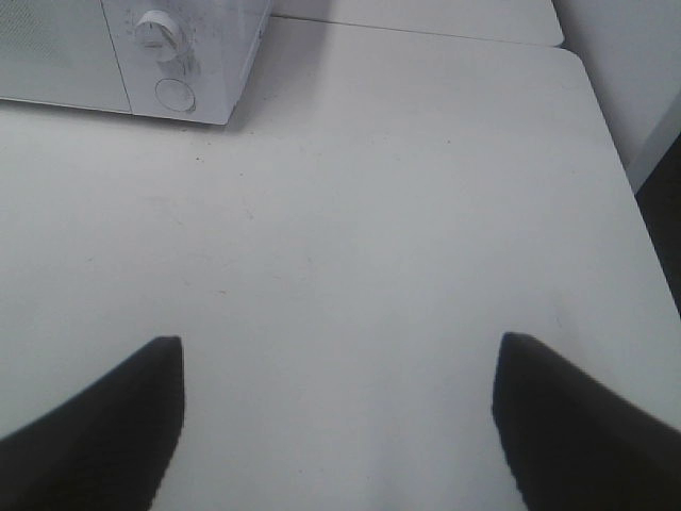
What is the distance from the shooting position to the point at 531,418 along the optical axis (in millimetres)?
103

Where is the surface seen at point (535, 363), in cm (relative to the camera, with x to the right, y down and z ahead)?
(3.7, 2.4, 10.1)

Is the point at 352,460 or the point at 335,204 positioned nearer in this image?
the point at 352,460

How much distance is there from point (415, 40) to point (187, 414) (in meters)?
0.517

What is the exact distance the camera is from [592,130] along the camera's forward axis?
57.3 cm

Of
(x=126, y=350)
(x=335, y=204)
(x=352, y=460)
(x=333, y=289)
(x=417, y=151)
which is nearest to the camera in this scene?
(x=352, y=460)

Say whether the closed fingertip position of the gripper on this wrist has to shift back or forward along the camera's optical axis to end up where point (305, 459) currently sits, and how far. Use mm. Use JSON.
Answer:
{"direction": "forward", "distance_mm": 211}

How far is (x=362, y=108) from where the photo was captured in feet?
1.874

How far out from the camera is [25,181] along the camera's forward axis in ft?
1.541

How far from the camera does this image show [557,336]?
0.400 meters

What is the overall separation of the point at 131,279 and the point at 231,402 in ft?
0.429

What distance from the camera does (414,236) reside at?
456mm

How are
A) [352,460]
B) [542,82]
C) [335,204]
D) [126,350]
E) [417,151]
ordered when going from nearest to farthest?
[352,460]
[126,350]
[335,204]
[417,151]
[542,82]

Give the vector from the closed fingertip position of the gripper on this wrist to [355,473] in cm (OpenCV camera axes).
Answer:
(1.0, 11.5, 20.7)

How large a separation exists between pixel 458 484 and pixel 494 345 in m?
0.105

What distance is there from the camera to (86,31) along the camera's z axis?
45.1 cm

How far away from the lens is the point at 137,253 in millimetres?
427

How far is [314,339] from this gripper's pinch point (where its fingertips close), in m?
0.269

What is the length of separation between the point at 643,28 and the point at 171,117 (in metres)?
0.489

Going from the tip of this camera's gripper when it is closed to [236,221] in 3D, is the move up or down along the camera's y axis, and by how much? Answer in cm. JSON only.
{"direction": "up", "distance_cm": 4.2}

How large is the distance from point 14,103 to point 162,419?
54.5 cm

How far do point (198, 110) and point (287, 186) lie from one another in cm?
11.4

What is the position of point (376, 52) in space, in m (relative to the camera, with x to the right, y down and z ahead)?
(0.043, -0.219, 0.642)

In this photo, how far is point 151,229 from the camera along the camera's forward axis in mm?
444

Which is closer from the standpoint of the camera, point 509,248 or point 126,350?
point 126,350

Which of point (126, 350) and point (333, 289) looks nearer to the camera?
point (126, 350)

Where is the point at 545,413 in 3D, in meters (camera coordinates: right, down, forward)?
(0.037, 0.032, 0.097)
